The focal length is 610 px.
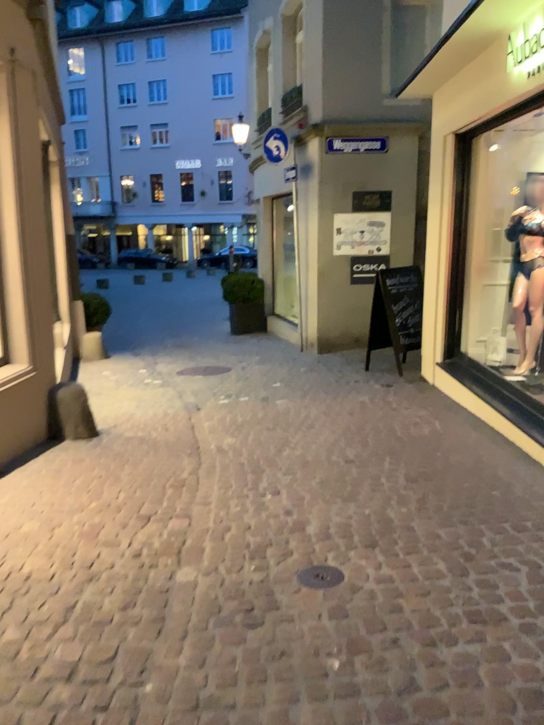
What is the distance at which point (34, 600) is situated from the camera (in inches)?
97.2

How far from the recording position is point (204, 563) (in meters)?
2.81

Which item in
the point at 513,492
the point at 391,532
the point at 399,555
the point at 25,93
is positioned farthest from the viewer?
the point at 25,93

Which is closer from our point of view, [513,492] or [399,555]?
[399,555]

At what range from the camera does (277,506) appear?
3.44 m

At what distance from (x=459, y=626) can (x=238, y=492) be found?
5.59ft

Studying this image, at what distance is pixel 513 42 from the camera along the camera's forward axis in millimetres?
3953

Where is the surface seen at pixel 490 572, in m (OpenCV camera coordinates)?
(0.94, 0.94, 2.60)

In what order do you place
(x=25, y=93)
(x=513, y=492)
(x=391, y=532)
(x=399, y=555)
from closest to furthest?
(x=399, y=555), (x=391, y=532), (x=513, y=492), (x=25, y=93)

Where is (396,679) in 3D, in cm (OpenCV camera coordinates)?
(41, 105, 196)

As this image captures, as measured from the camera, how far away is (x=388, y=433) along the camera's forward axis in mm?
4711

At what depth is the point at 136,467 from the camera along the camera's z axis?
4145 millimetres

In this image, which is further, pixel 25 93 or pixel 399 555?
pixel 25 93

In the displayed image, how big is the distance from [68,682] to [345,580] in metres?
1.16

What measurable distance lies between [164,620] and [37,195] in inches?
135

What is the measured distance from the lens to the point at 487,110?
455cm

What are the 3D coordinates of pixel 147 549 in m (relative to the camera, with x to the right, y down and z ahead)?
(-0.60, 0.95, 2.94)

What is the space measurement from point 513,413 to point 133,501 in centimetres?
294

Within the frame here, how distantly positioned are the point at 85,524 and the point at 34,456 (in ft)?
4.67

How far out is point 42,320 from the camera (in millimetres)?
4633

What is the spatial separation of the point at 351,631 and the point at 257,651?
356mm

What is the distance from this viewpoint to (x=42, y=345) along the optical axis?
4.63 meters
